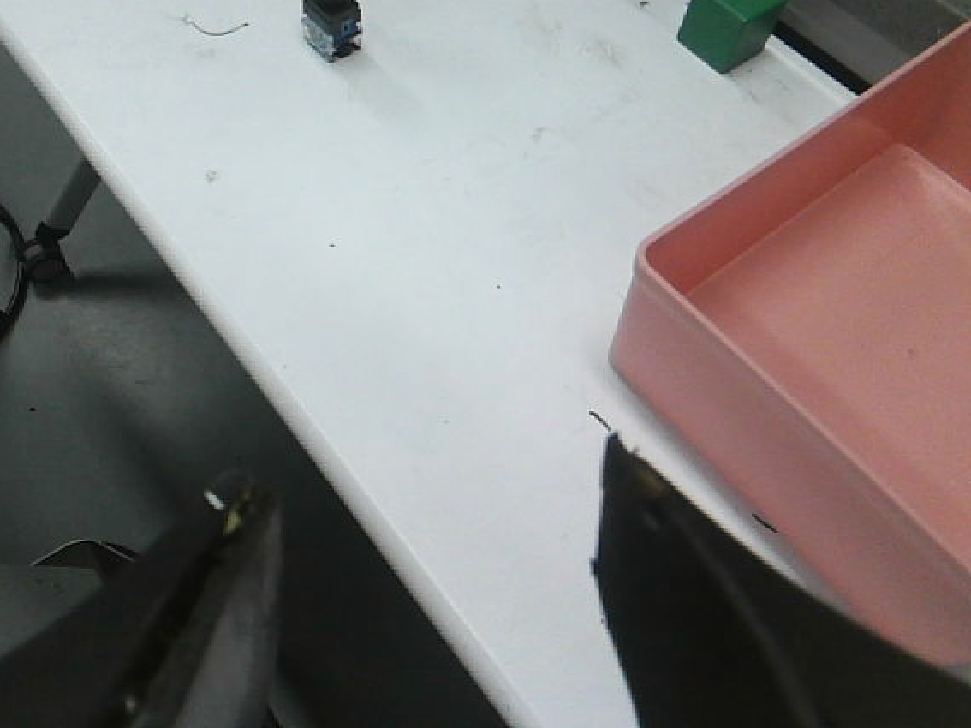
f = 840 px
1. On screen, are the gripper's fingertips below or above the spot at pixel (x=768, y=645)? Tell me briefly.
The gripper's fingertips appear above the spot at pixel (x=768, y=645) in the photo.
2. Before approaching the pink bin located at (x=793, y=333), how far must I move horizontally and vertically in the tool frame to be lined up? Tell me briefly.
It's 0.215 m to the right and 0.124 m down.
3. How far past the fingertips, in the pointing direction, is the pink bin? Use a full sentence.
To be level with the pink bin, the gripper must still advance 0.364 m.
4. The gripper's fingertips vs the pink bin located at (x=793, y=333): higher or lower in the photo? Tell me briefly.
The gripper's fingertips are lower in the photo.
